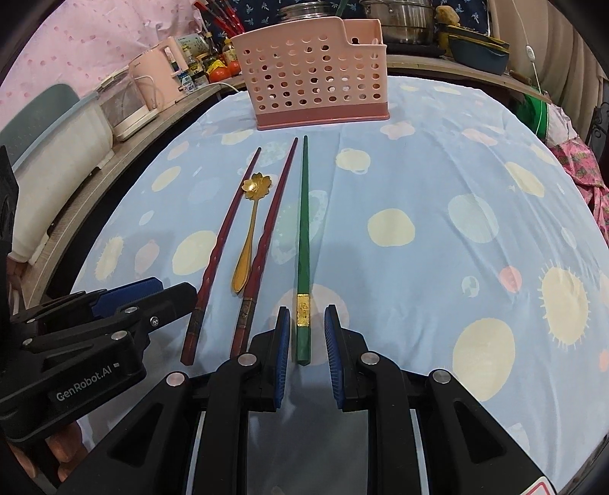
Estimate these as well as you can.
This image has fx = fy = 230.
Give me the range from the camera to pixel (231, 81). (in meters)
0.590 m.
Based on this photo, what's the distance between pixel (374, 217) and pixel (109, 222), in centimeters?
36.8 cm.
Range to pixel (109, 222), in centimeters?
26.7 cm.
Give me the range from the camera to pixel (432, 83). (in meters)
0.358 m.
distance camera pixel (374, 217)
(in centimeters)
16.4 cm.
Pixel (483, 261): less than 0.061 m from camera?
Nope.
